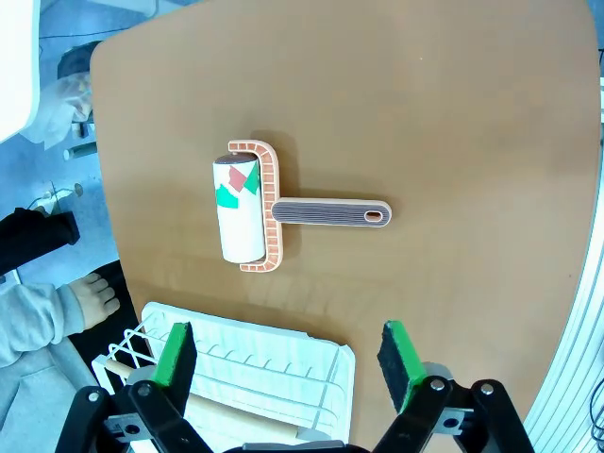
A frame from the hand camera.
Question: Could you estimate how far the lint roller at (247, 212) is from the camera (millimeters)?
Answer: Somewhere near 319 millimeters.

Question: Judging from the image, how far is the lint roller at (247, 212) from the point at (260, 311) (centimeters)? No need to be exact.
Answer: Best guess: 15 centimeters.

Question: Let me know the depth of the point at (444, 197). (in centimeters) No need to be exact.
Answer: 29 centimeters from the camera.

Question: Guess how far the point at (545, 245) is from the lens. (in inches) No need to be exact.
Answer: I'd estimate 10 inches.

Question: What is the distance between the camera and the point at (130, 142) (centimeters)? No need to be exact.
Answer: The depth is 39 centimeters.

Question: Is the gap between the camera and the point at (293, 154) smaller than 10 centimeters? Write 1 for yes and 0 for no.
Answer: 0

